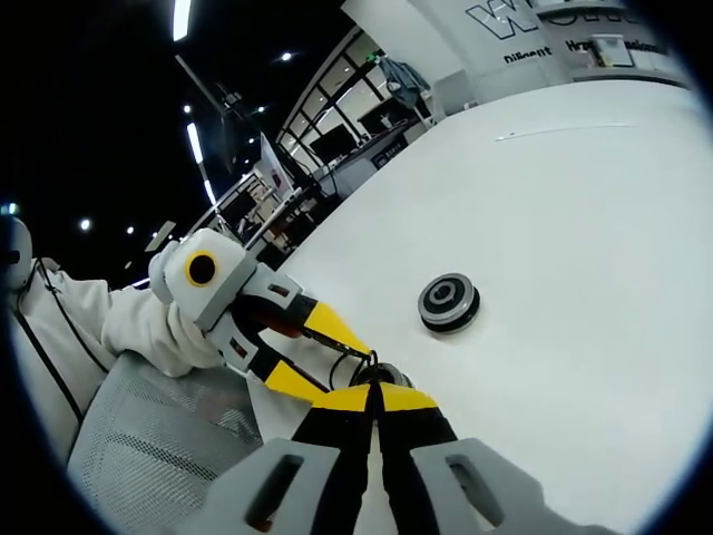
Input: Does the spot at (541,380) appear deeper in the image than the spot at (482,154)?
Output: No
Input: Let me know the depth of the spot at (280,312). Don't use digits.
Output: Sixteen centimetres
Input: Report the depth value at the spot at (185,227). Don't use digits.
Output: Four hundred forty-three centimetres
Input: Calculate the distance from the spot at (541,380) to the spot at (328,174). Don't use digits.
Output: Two hundred seventy-one centimetres
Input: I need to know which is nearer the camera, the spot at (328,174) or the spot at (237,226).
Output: The spot at (328,174)
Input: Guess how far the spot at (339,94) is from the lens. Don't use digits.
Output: Three hundred thirty-two centimetres
